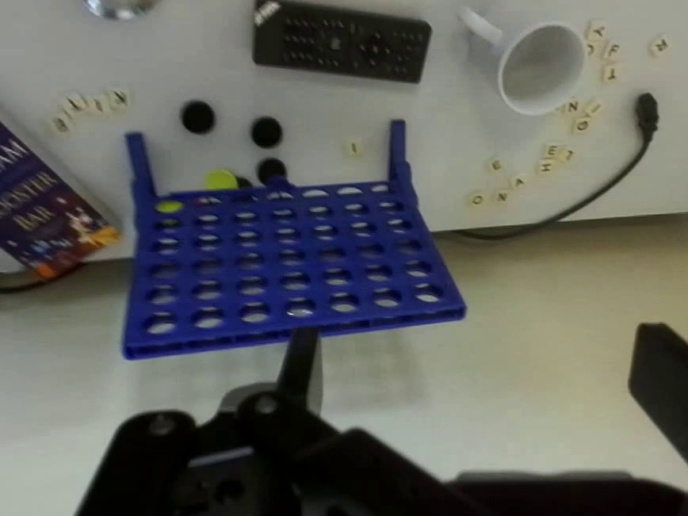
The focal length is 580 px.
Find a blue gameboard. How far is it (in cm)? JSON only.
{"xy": [273, 271], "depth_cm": 46.7}
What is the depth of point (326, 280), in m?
0.469
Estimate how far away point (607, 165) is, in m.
0.714
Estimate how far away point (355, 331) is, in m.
0.435
